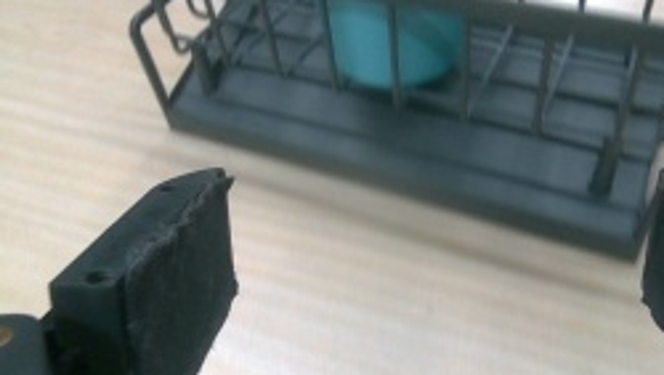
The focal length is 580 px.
[INFO] camera-nearest of the basket at column 513, row 174 and point column 181, row 317: point column 181, row 317
[INFO] camera-nearest of point column 444, row 246 and point column 67, row 142: point column 444, row 246
[INFO] camera-nearest of point column 325, row 67 and point column 511, row 368: point column 511, row 368
